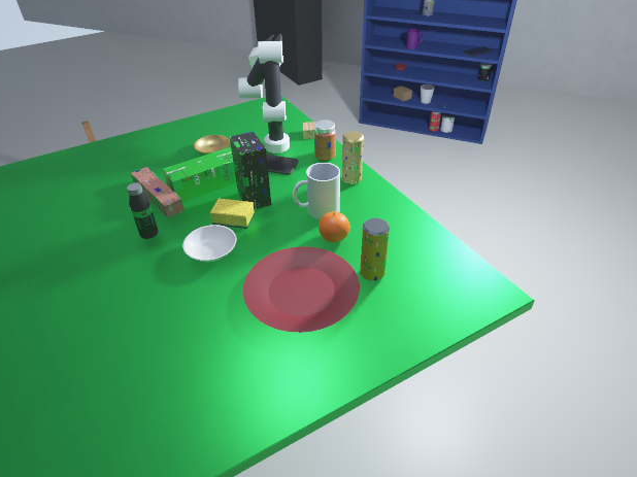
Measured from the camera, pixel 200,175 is 1.22 meters away.
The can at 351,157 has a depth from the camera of 1.22 meters.
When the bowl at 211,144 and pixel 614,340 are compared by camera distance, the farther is pixel 614,340.
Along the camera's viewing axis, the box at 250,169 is 1.13 meters out.
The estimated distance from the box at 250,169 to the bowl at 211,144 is 0.37 meters.
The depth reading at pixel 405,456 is 1.58 meters.
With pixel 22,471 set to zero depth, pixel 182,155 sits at 0.68 meters.
